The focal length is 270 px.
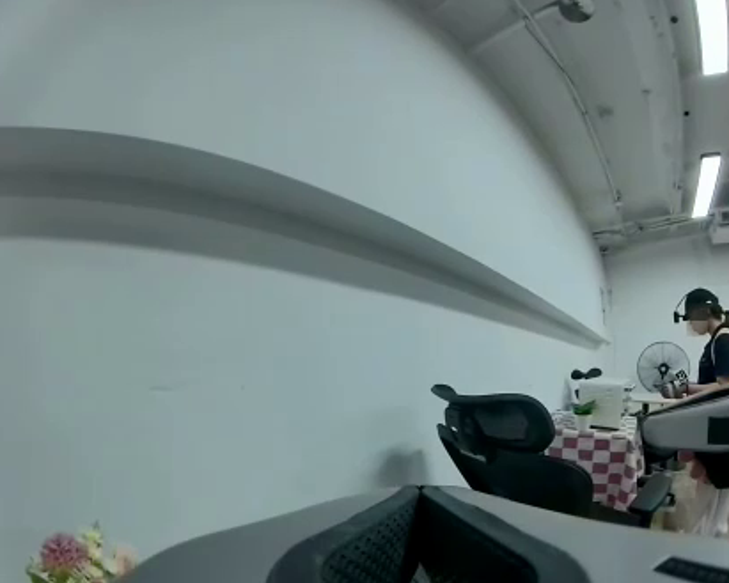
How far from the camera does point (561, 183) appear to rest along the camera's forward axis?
2.351 meters

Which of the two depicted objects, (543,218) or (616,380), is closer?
(616,380)

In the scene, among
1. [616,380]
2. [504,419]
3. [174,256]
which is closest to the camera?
[504,419]

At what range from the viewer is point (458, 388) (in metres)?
0.989

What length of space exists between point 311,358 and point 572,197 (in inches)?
136.09

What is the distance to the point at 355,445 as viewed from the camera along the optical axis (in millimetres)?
687

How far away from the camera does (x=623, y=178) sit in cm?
236.5

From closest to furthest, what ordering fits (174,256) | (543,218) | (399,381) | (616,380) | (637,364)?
(174,256)
(399,381)
(616,380)
(543,218)
(637,364)

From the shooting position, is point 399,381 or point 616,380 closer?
point 399,381

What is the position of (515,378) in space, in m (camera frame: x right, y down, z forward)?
(0.840, 0.465, 1.286)

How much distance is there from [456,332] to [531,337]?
2.699 feet

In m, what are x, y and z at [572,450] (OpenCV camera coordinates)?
(1.142, 0.850, 1.024)

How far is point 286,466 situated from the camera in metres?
0.572

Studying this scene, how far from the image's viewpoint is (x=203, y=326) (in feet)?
1.877

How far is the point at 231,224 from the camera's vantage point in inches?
26.04

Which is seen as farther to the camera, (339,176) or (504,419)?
(339,176)

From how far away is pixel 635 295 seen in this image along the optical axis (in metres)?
3.055

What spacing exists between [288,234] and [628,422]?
1.915 m

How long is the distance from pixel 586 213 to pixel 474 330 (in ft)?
10.976

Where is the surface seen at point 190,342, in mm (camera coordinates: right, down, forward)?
(-382, 95, 549)

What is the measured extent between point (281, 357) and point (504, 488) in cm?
63.7

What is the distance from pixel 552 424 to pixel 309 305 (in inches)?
25.66

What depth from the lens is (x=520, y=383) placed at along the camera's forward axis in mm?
1313
